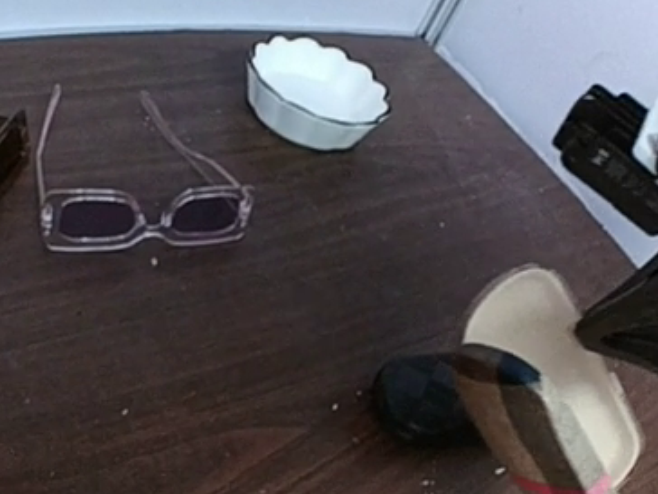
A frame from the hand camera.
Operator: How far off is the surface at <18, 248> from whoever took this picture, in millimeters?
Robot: That's 358 mm.
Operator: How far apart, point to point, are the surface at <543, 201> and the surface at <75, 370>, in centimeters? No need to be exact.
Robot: Around 52 cm.
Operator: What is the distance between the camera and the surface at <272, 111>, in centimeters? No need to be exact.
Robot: Somewhere near 52 cm.
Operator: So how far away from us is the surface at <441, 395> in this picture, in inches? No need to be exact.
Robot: About 15 in from the camera.
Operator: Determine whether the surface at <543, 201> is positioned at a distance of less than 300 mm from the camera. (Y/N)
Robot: N
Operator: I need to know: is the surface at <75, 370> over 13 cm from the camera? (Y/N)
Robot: Y
